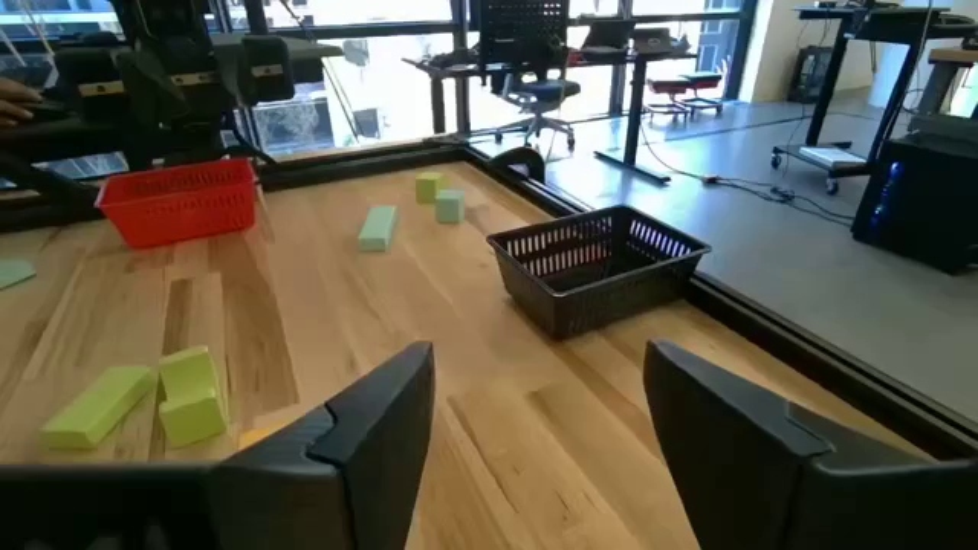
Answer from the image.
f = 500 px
Question: how far do I still have to push forward to be even with the yellow-green block located at <89, 417>
(Unit: centimetres)
Answer: 15.4

Question: The yellow-green block located at <89, 417> sideways from the fingers: how far, in centimetres? Positive means right.
Answer: -26.2

Question: In the wrist-mounted camera's frame, is an up or a down shift needed to point at the yellow-green block located at <89, 417>?
Answer: down

